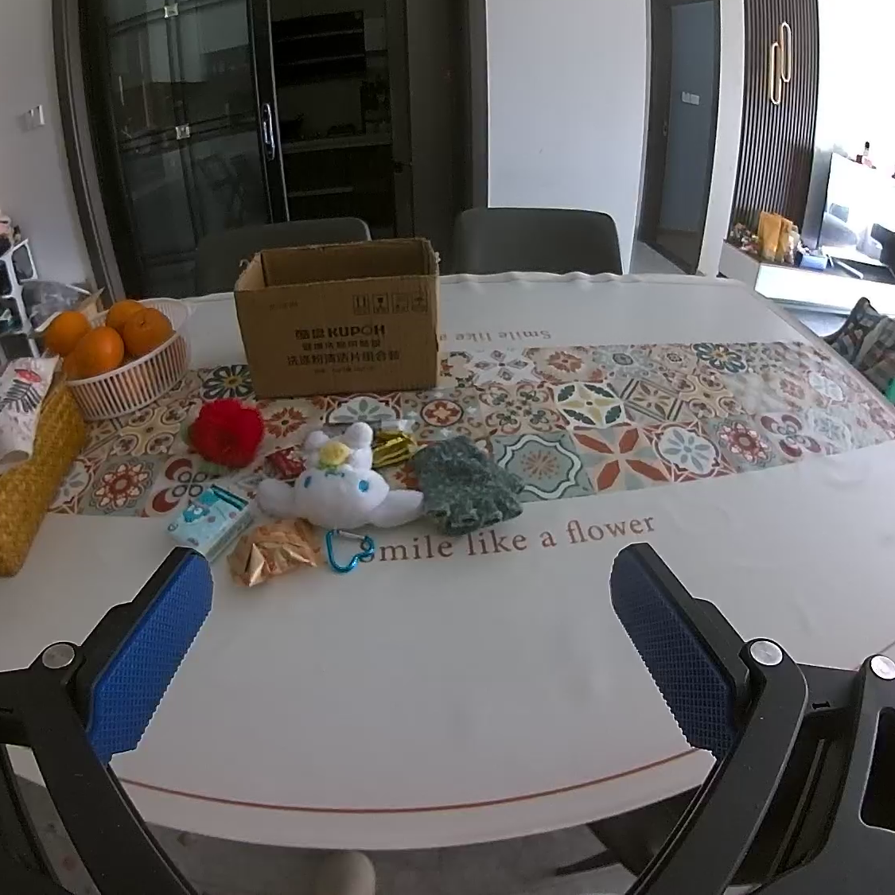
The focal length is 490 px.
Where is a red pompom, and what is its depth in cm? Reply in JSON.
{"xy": [227, 429], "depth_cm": 47.2}
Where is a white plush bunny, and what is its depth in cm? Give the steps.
Pixel: (338, 491)
Edges: (335, 439), (342, 529)
Span in pixels = sqrt((342 - 335)^2 + (529 - 439)^2) = 90 px
Real span: about 7.9 cm
Depth = focal length * real span / span in pixels = 490 * 7.9 / 90 = 43.0 cm
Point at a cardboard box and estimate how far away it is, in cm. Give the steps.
Pixel: (329, 318)
Edges: (239, 325), (437, 312)
Span in pixels = sqrt((437 - 239)^2 + (325 - 312)^2) = 198 px
Real span: about 22.8 cm
Depth = focal length * real span / span in pixels = 490 * 22.8 / 198 = 56.4 cm
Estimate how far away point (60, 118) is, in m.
1.256
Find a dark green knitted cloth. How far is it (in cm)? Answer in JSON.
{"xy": [466, 491], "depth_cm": 42.1}
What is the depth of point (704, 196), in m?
2.586
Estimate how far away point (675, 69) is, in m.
2.789
